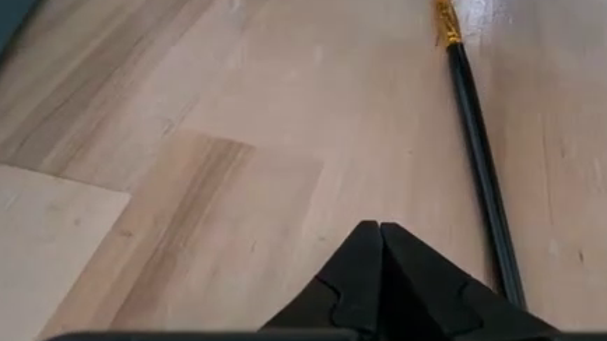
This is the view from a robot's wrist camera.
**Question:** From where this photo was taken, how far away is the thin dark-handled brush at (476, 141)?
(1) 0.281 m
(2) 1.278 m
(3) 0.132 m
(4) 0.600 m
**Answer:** 3

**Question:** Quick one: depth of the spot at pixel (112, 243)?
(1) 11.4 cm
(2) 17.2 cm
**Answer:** 1

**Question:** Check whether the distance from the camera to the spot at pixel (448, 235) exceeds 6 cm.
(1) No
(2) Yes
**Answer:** 2

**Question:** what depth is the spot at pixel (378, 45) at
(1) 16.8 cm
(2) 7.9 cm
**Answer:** 1

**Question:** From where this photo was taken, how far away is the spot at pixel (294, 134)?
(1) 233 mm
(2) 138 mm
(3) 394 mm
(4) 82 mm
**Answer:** 2

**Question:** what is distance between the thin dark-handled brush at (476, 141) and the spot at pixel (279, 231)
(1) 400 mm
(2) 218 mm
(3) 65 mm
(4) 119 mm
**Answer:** 3

